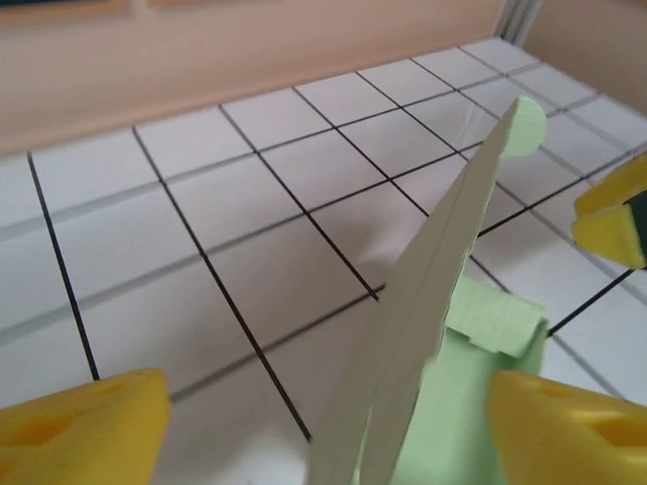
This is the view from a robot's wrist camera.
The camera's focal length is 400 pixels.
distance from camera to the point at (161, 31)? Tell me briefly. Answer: It's 0.413 metres away.
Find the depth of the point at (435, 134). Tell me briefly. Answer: Roughly 0.470 metres.
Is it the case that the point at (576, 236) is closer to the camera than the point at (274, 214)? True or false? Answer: true
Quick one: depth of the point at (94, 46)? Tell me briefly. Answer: That's 0.391 metres.
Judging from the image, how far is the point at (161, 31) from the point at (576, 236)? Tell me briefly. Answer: About 0.424 metres, straight-line.
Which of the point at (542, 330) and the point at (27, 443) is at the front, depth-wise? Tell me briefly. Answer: The point at (27, 443), I think.
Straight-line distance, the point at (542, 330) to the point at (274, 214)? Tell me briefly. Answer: About 0.232 metres.
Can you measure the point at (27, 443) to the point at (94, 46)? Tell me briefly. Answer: Looks like 0.431 metres.
